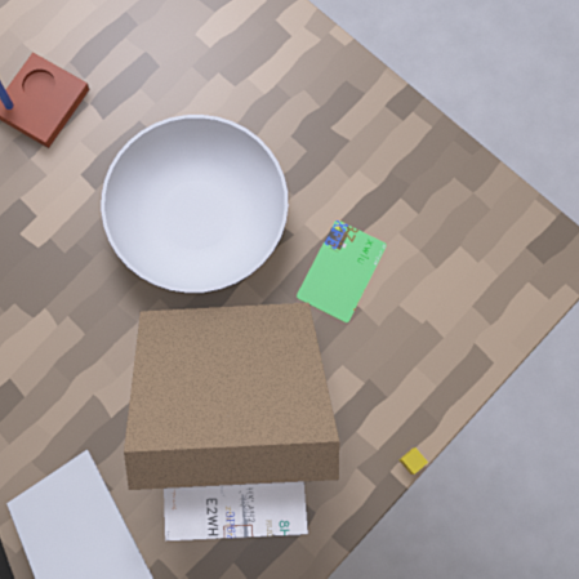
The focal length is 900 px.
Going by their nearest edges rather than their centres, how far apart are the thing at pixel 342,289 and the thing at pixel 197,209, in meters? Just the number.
0.050
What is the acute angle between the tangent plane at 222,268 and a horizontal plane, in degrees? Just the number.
40
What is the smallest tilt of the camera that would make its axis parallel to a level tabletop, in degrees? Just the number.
76
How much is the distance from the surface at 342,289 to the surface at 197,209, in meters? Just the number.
0.157
